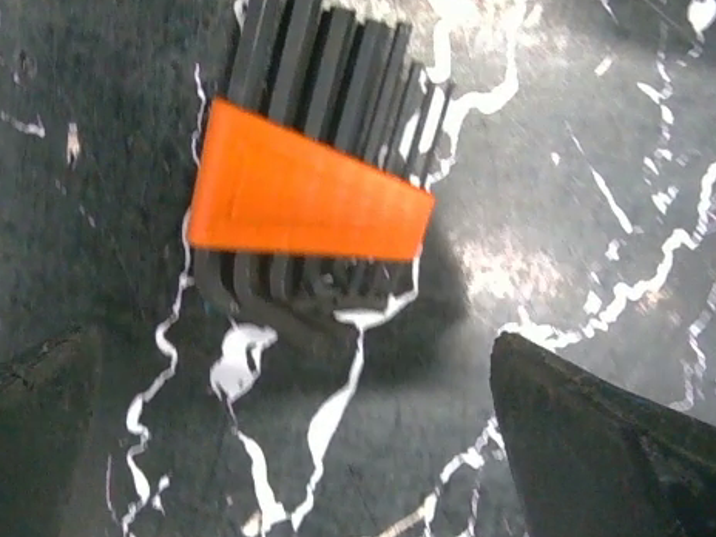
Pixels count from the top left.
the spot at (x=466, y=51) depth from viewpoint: 14.6 cm
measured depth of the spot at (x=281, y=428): 17.0 cm
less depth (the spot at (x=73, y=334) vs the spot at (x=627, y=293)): The spot at (x=73, y=334)
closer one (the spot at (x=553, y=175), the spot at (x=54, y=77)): The spot at (x=54, y=77)
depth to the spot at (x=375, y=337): 16.5 cm
